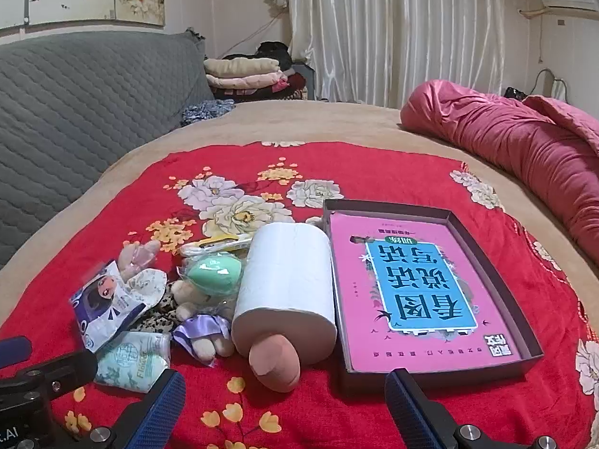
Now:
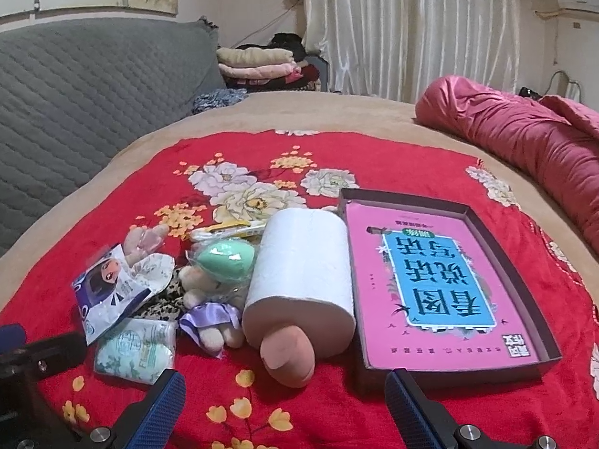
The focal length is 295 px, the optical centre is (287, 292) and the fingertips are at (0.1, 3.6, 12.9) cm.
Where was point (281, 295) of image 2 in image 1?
[266, 306]
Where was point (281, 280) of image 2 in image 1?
[266, 292]
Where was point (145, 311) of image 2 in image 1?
[141, 325]
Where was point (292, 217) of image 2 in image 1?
[277, 231]
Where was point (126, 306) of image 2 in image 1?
[123, 320]
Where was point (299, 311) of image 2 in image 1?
[284, 321]
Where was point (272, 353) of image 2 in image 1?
[259, 361]
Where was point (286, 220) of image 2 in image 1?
[271, 235]
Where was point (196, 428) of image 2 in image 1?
[193, 432]
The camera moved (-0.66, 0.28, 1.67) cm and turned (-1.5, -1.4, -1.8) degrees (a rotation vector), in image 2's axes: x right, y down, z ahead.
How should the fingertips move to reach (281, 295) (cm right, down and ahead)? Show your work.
In image 1: (266, 306)
Lens distortion: small
With the camera's turn undone = (266, 306) rotated by (1.5, 1.4, 1.8) degrees = (273, 298)
Disparity in x = 273 - 281 = -8 px, too small to triangulate
Depth by eye ≈ 20.9 cm
Right of the camera = (x - centre x) · depth / focal length = (281 - 287) · 20.9 / 295 = -0.4 cm
Down from the camera = (y - centre y) · depth / focal length = (295 - 292) · 20.9 / 295 = 0.2 cm
Offset = (right, down, depth) - fingertips = (-0.4, 0.2, 20.9) - (0.1, 3.6, 12.9) = (-0.5, -3.4, 8.0) cm
Between the fingers? no
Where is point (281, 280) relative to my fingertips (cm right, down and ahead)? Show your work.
In image 1: (266, 292)
Lens distortion: small
With the camera's turn undone = (266, 292) rotated by (1.5, 1.4, 1.8) degrees = (273, 284)
Disparity in x = 273 - 281 = -8 px, too small to triangulate
Depth by eye ≈ 21.9 cm
Right of the camera = (x - centre x) · depth / focal length = (281 - 287) · 21.9 / 295 = -0.4 cm
Down from the camera = (y - centre y) · depth / focal length = (280 - 292) · 21.9 / 295 = -0.9 cm
Offset = (right, down, depth) - fingertips = (-0.4, -0.9, 21.9) - (0.1, 3.6, 12.9) = (-0.5, -4.5, 9.0) cm
Between the fingers? no
